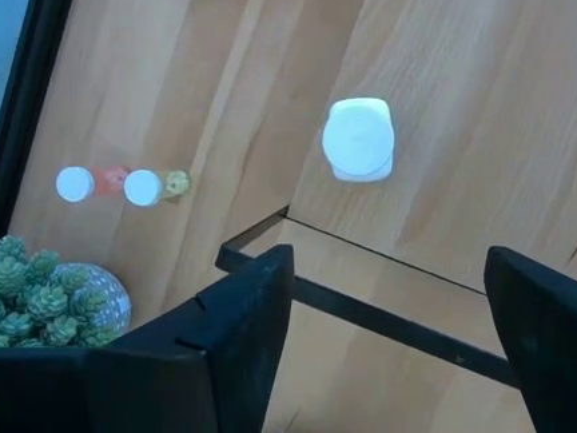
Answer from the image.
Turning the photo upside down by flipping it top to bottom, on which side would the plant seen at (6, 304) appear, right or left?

left

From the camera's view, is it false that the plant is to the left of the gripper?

no

